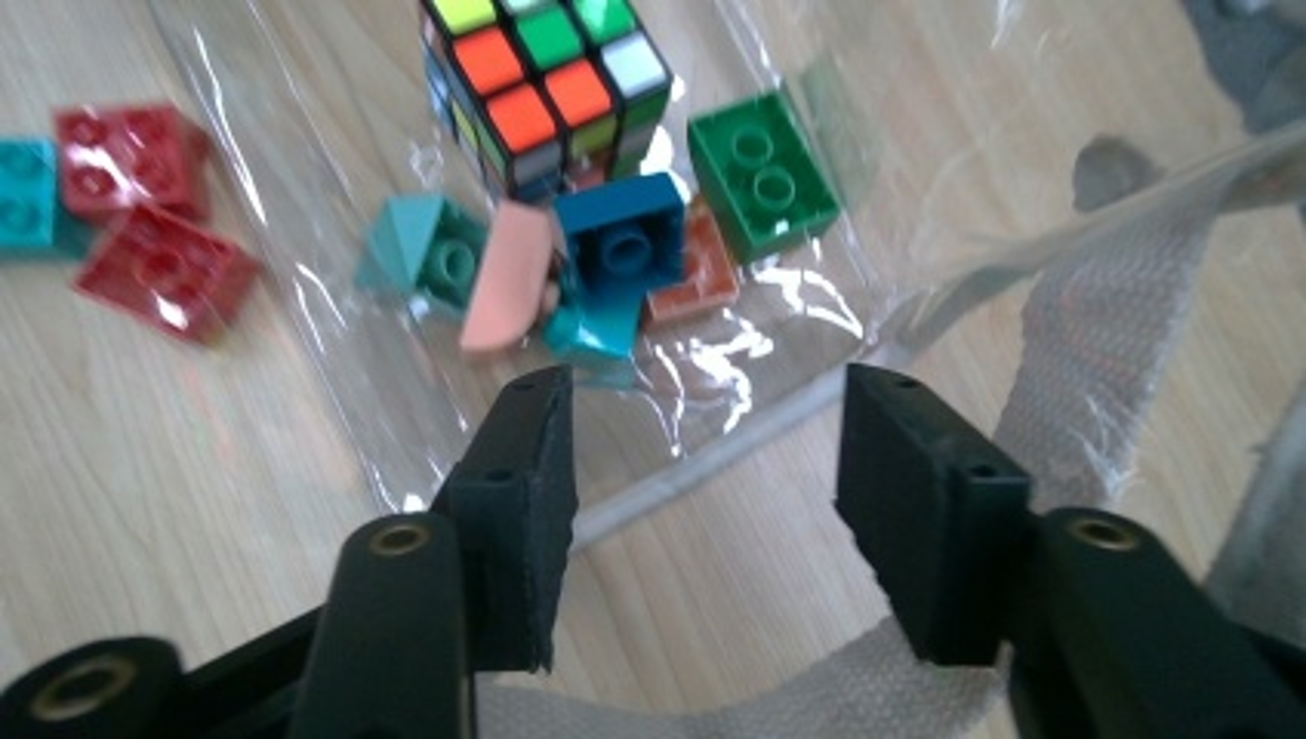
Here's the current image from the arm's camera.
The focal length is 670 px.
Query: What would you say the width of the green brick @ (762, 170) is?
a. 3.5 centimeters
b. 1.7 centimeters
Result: a
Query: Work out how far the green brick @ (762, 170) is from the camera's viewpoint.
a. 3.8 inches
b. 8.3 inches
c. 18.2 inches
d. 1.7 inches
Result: b
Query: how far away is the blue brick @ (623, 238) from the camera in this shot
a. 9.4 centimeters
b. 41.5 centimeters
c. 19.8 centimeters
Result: c
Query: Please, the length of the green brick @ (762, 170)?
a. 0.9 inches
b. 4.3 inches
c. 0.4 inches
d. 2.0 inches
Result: d
